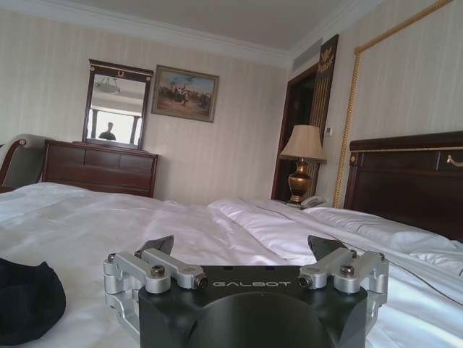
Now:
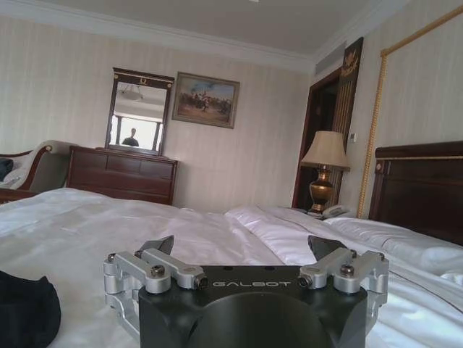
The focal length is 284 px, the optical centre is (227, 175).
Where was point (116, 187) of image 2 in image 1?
[95, 182]
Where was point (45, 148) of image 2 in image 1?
[18, 142]
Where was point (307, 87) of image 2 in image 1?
[285, 82]
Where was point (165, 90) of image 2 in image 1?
[144, 84]
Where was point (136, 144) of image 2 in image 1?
[113, 138]
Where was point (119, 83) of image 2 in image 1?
[96, 76]
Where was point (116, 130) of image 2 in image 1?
[92, 124]
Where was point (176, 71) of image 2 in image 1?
[155, 64]
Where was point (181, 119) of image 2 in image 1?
[161, 113]
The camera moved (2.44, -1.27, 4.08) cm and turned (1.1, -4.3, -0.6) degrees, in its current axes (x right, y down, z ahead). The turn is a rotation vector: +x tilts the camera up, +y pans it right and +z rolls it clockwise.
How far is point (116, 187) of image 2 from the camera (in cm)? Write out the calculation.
Same point in image 1: (95, 182)
Lens distortion: small
Without the rotation = (95, 182) rotated by (-1.1, 4.3, 0.6) degrees = (120, 186)
Shift in x = 120 - 116 = 4 px, too small to triangulate
Depth ~ 309.4 cm
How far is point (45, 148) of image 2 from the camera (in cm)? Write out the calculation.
Same point in image 1: (18, 142)
Lens distortion: small
Without the rotation = (18, 142) rotated by (-1.1, 4.3, 0.6) degrees = (50, 147)
Shift in x = 50 - 45 = 5 px, too small to triangulate
Depth ~ 274.8 cm
